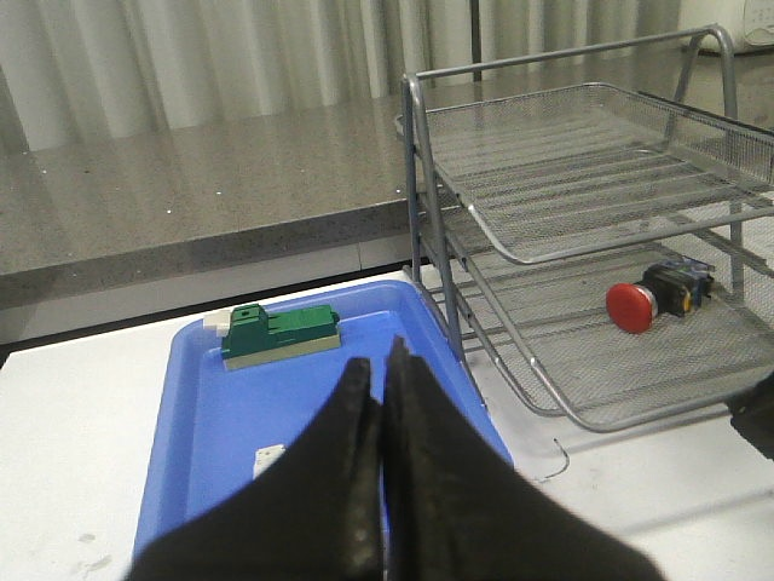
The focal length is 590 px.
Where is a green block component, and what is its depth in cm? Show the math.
Position in the image: (256, 332)
Endpoints: (222, 340), (339, 317)
Apparent size = √((339 - 222)² + (340 - 317)²) = 119 px
Physical size ≈ 11.8 cm
Depth = focal length × physical size / apparent size = 590 × 11.8 / 119 = 58.5 cm
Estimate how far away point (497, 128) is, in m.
0.702
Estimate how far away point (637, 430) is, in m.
0.469
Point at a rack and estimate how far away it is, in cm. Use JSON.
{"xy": [569, 188], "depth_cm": 52.1}
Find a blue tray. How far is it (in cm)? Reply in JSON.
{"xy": [219, 414], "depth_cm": 54.0}
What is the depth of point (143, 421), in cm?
54.7
